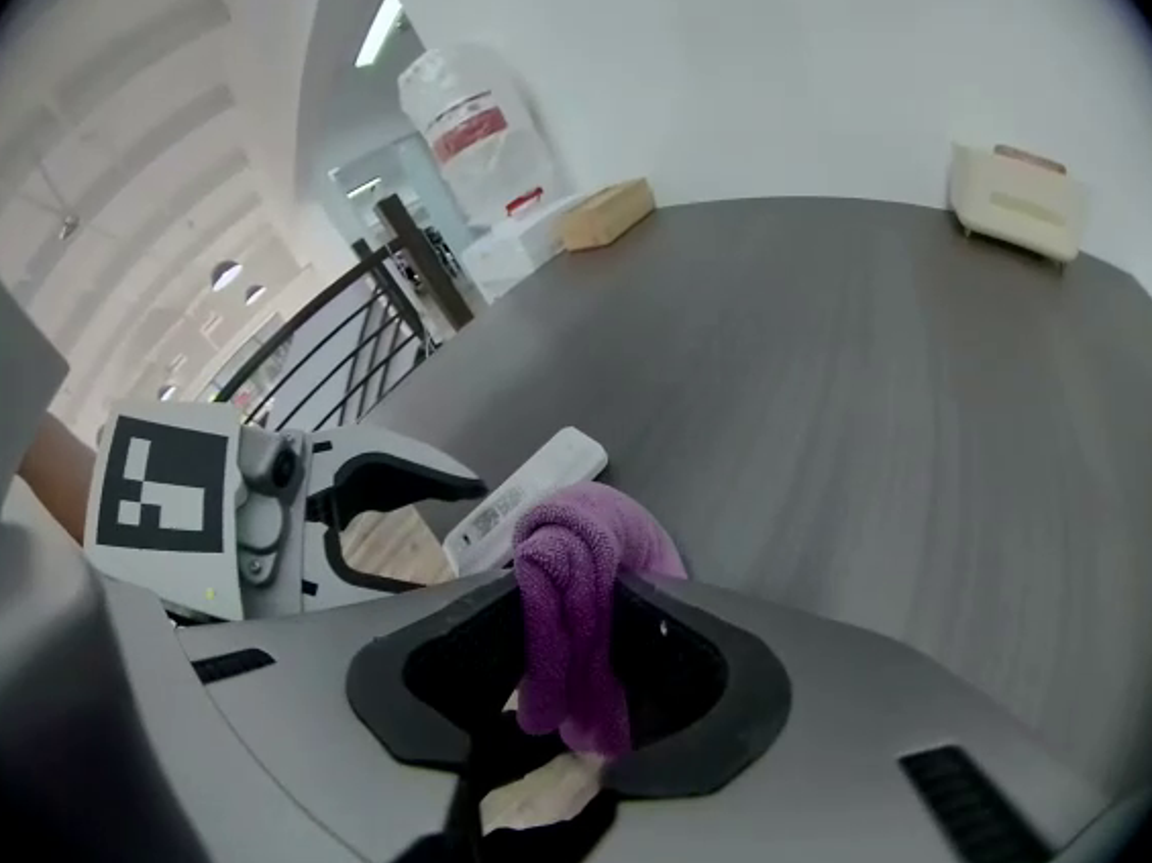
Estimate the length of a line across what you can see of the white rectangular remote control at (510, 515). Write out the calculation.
Real span: about 12.9 cm
Endpoints: (455, 568), (591, 440)
Span in pixels = sqrt((591 - 455)^2 + (568 - 440)^2) = 187 px
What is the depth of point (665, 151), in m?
0.536
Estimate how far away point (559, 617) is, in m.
0.089
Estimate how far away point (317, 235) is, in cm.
293.6
